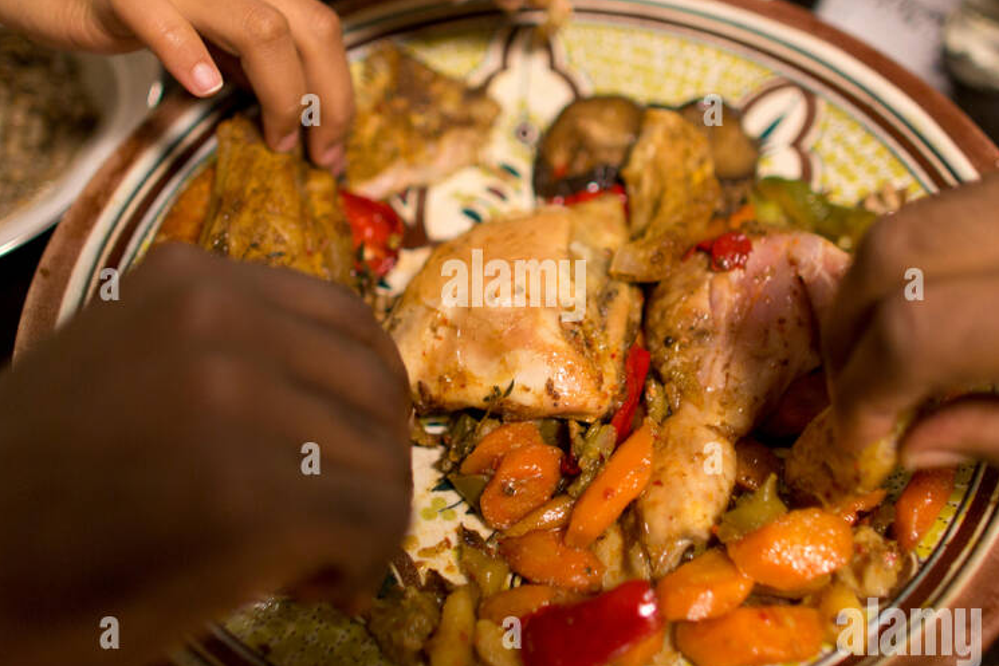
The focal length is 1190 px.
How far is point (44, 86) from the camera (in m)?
0.566
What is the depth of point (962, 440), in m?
0.344
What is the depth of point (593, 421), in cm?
45.4
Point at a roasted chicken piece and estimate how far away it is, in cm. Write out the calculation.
Location: (727, 373)
Endpoints: (651, 567), (782, 233)
Apparent size = sqrt((782 - 651)^2 + (567 - 233)^2) = 359 px
Physical size: about 13.5 cm
Depth = focal length * physical size / apparent size = 1190 * 13.5 / 359 = 44.7 cm
